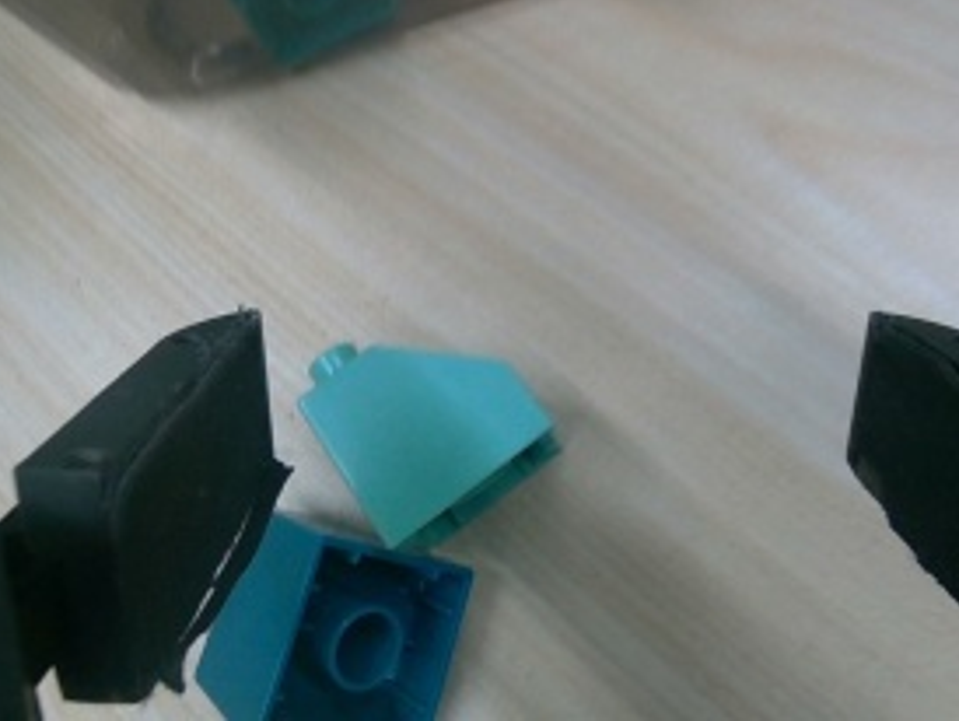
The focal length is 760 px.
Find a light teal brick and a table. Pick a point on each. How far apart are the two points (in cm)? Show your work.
Light teal brick: at (432, 439), depth ≈ 12.0 cm
Table: at (845, 145), depth ≈ 15.8 cm
Gap across the image ≈ 9.9 cm
Depth gap = 15.8 - 12.0 = 3.8 cm
Total distance = √(gap across the image² + depth gap²) = √(9.9² + 3.8²) = 10.6 cm
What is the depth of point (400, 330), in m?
0.160
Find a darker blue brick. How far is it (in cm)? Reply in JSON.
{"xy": [337, 631], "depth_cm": 12.1}
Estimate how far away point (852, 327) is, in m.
0.147
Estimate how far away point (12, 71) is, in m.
0.197
